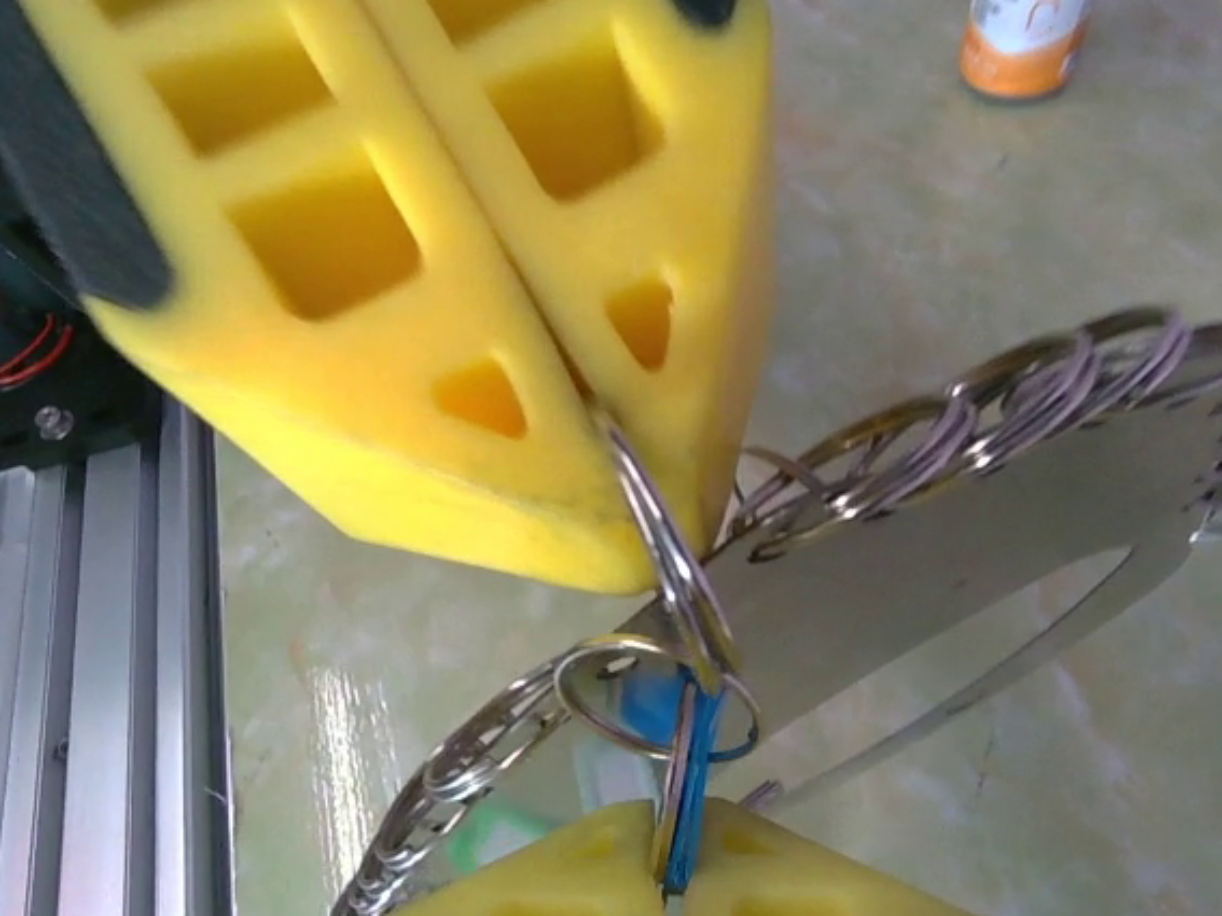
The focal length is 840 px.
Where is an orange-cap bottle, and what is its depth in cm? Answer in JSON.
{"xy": [1020, 48], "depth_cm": 36.6}
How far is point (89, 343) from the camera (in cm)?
34.9
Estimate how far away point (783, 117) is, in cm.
40.1
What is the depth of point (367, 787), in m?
0.259
